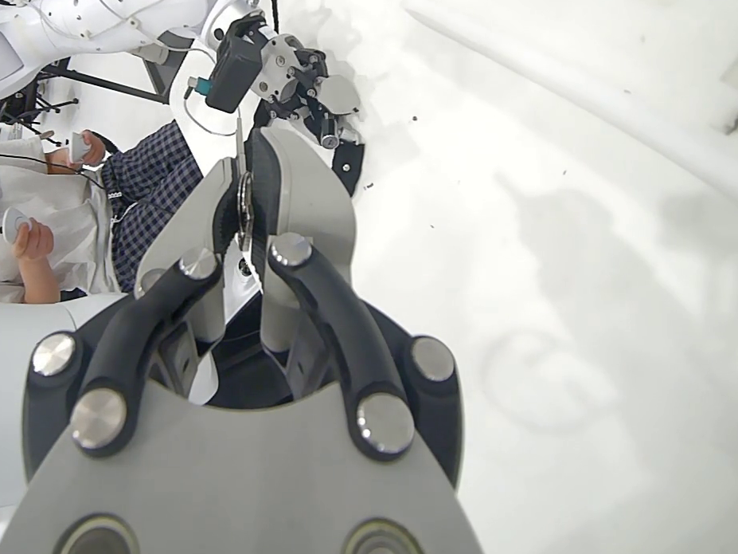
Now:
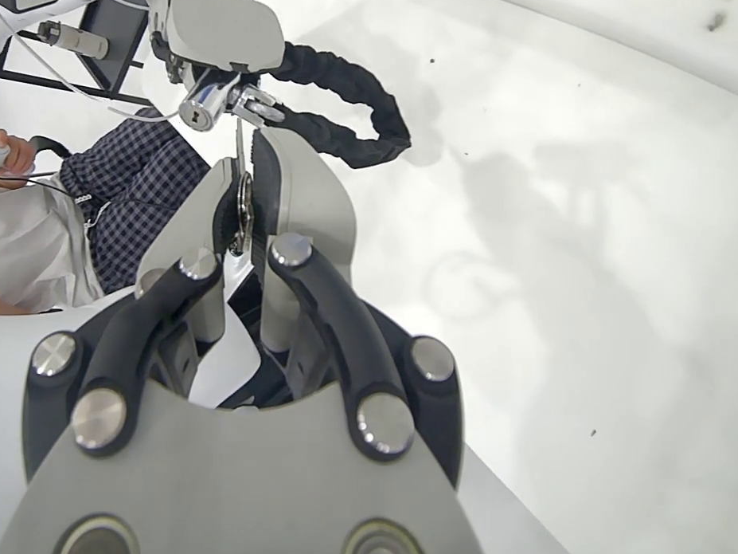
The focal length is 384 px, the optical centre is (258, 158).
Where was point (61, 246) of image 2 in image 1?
[88, 235]
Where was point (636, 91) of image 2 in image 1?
[629, 191]
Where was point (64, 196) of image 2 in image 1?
[100, 190]
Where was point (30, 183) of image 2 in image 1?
[77, 174]
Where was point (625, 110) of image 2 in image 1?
[612, 211]
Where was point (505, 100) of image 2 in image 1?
[481, 175]
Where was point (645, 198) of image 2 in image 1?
[617, 323]
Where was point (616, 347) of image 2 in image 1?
[552, 485]
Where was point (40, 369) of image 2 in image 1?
on the gripper
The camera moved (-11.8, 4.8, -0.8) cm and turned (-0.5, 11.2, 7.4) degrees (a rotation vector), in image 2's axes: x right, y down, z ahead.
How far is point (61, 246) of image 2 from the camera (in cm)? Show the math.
Same point in image 1: (88, 235)
Lens distortion: small
Without the rotation = (88, 235) rotated by (0.5, -11.2, -7.4) degrees = (2, 269)
Parallax in x = 2 - 61 = -59 px
Pixels from centre = 2 - 258 = -256 px
Depth = (focal length · move right - pixels from centre · move ahead) / parallax = (384 · (-11.8) - (-256) · (-0.8)) / (-59) = (-4531.2 - 204.8) / (-59) = -4736 / (-59) = 80.3 cm
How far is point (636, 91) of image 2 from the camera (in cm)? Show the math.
Same point in image 1: (629, 191)
Lens distortion: too large to triangulate
Depth ≈ 30.7 cm
